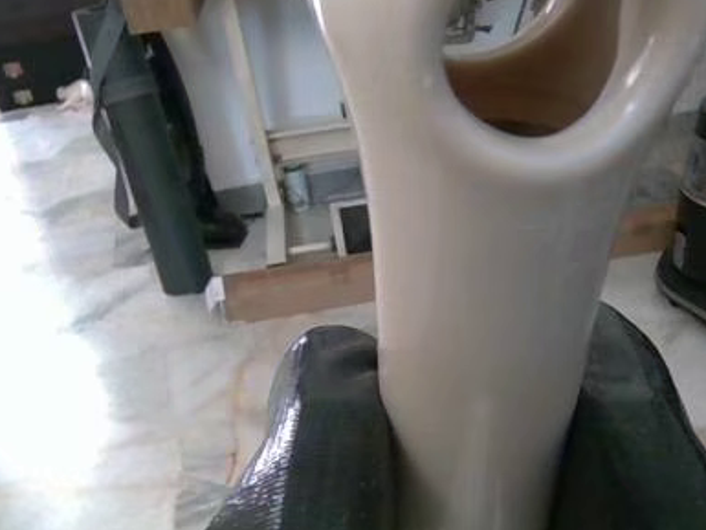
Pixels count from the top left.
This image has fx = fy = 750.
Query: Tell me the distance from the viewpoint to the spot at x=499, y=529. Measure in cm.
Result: 7.8 cm.
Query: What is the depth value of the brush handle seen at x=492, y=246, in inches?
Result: 2.4 in.
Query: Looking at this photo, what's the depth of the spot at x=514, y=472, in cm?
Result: 7.4 cm.
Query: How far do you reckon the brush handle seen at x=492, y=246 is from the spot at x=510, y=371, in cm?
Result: 1.3 cm.
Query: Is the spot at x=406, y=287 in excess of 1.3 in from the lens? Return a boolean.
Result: True
